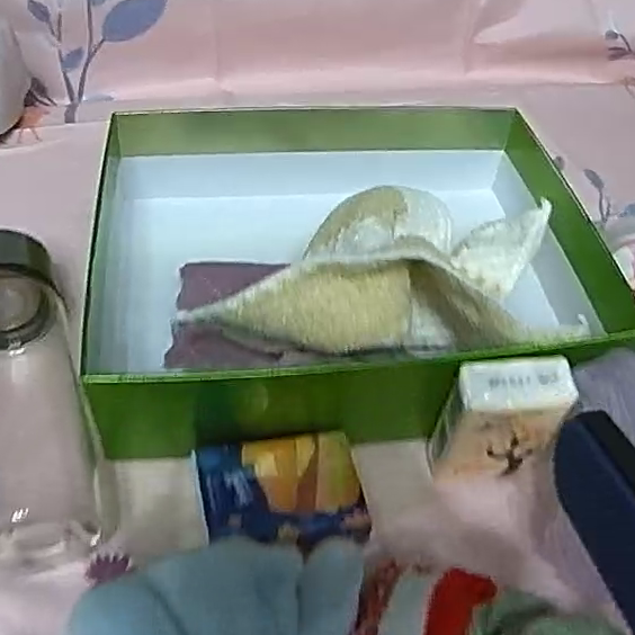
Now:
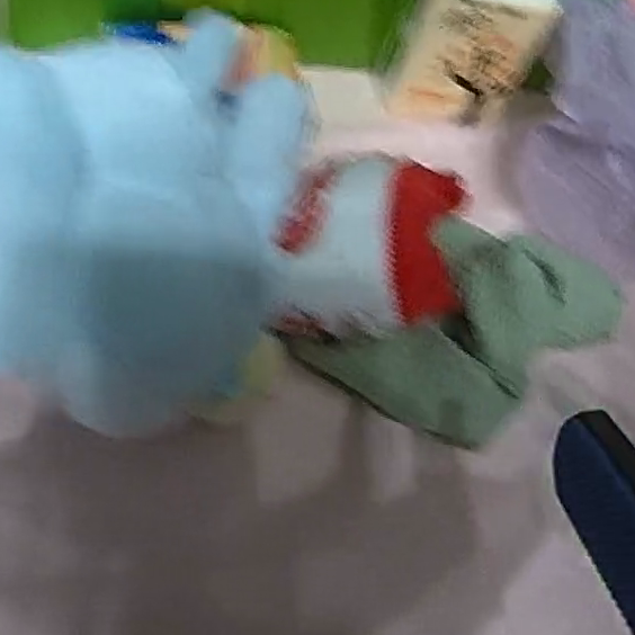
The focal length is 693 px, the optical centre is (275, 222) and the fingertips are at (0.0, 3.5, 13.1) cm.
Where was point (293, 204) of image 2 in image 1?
[356, 623]
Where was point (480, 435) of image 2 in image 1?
out of view
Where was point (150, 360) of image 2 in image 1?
out of view
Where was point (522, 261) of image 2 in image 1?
out of view
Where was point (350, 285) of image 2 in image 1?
out of view
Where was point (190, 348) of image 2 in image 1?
out of view
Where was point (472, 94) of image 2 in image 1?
[507, 461]
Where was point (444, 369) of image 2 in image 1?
out of view
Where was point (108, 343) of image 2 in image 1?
out of view
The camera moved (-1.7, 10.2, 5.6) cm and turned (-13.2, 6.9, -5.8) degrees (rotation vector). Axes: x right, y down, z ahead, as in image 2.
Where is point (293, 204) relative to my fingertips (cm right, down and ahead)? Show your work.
In image 1: (356, 623)
Lens distortion: too large to triangulate
Depth ≈ 19.8 cm
Right of the camera = (x − centre x) × depth ÷ focal length = (293 − 275) × 19.8 ÷ 693 = 0.5 cm
Down from the camera = (y − centre y) × depth ÷ focal length = (204 − 222) × 19.8 ÷ 693 = -0.5 cm
From the fingertips = (right, down, depth) − fingertips = (0.5, -0.5, 19.8) − (0.0, 3.5, 13.1) = (0.5, -4.0, 6.7) cm
Would the fingertips close on that exact spot? no
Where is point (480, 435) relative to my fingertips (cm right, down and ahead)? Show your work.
In image 1: out of view, so can't triangulate
Depth ≈ 17.9 cm
Right of the camera ≈ 5.7 cm
Down from the camera ≈ 5.9 cm
From the fingertips = (right, down, depth) − fingertips = (5.7, 5.9, 17.9) − (0.0, 3.5, 13.1) = (5.7, 2.4, 4.8) cm
Would the fingertips close on that exact spot? no
